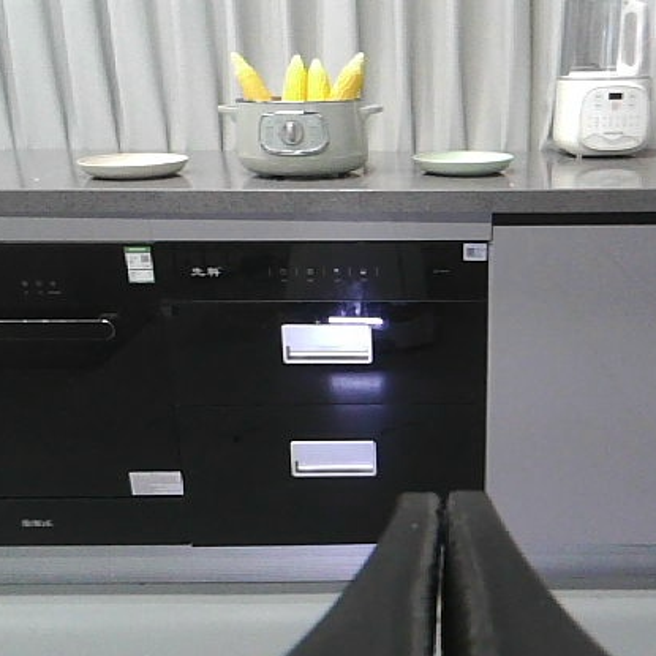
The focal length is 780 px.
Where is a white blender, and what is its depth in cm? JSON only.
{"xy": [601, 94], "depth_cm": 168.1}
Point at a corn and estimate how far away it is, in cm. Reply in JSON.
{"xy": [253, 90], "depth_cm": 146.0}
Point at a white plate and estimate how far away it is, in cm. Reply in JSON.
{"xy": [117, 165], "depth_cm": 147.4}
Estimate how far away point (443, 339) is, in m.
1.442
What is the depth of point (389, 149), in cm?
193.2
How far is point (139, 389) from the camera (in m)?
1.471
